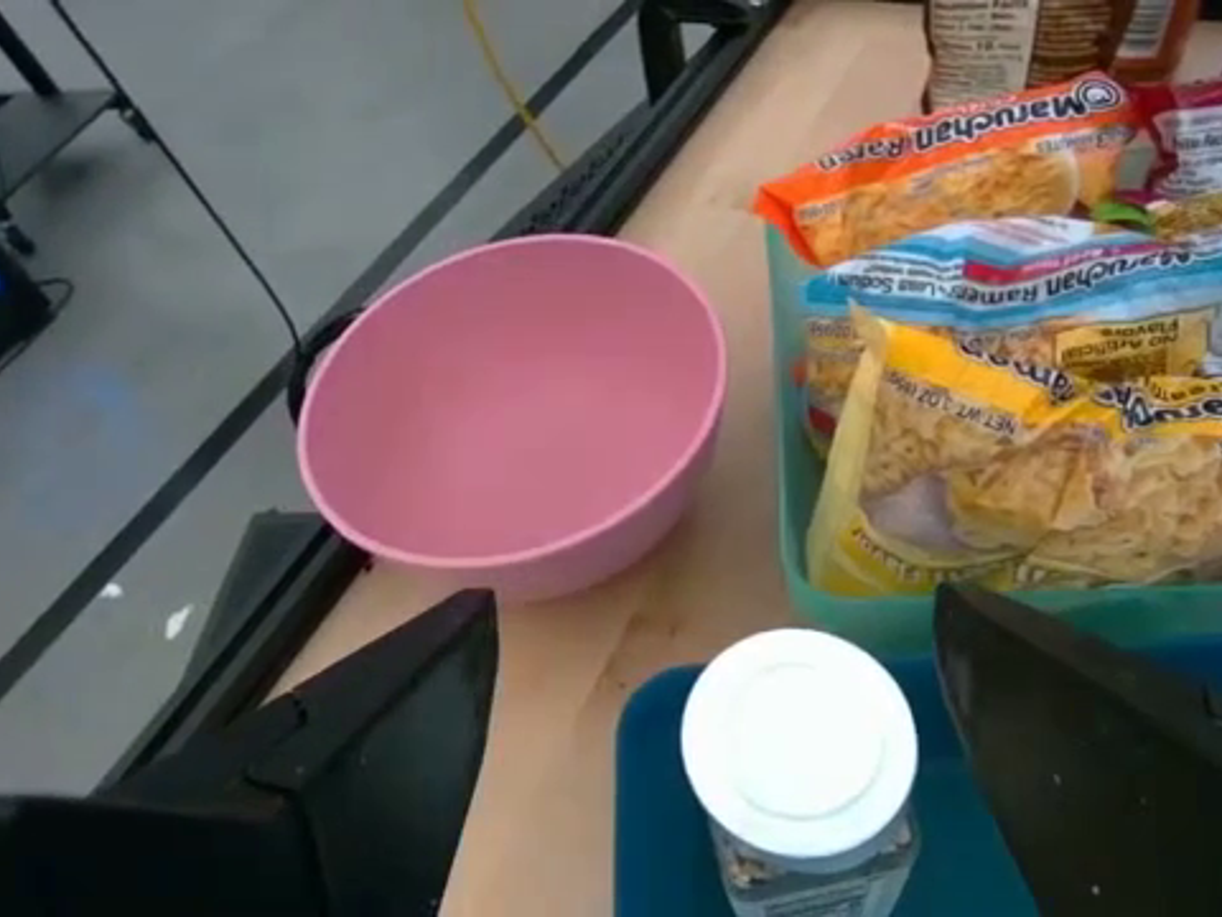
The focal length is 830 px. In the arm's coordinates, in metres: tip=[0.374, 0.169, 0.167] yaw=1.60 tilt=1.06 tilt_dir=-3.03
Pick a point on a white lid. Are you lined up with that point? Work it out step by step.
White lid: at (803, 767)
Spot straight below the gripper: (739, 775)
Error right in the picture ~ 0.012 m
Error up in the picture ~ 0.001 m
Picture right, in the arm's axes = (cos(yaw), sin(yaw)) = (cos(1.60), sin(1.60)) = (-0.029, 1.000)
Picture up, in the arm's axes = (-sin(yaw), cos(yaw)) = (-1.000, -0.029)
Move = error right * picture right + error up * picture up = 0.012 * (-0.029, 1.000) + 0.001 * (-1.000, -0.029) = (-0.001, 0.012) m
Goal = tip + move = (0.374, 0.169) + (-0.001, 0.012) = (0.373, 0.181) m
Length of the move = sqrt((-0.001)**2 + 0.012**2) = 0.012 m
Lined up (within 0.02 m)? 0.012 < 0.02, so yes
